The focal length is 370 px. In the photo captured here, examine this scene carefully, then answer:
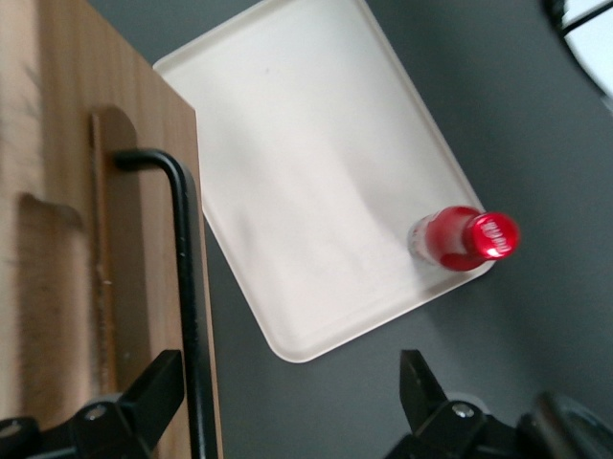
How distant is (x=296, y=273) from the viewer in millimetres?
416

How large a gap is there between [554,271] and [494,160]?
13.4 centimetres

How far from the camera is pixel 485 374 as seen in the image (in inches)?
15.50

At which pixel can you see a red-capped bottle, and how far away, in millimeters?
(470, 237), 230 millimeters

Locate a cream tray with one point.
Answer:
(317,171)

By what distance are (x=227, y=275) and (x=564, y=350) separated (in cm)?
37.4

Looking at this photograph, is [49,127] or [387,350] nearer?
[49,127]

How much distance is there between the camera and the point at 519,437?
0.091m

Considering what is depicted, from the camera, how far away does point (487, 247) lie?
0.727 ft

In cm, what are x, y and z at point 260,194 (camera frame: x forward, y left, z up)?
(42.2, 5.8, 4.1)

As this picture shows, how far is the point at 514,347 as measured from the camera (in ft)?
1.285

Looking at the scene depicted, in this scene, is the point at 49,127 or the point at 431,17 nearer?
the point at 49,127

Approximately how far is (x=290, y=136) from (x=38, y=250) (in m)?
0.333

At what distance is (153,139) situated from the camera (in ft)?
0.603

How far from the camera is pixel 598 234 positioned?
0.387 meters

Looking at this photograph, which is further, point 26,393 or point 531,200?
point 531,200

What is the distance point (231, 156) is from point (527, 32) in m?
0.355

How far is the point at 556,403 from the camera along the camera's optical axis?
96 millimetres

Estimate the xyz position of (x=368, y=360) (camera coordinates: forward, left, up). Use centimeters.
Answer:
(40.6, -6.3, -14.4)
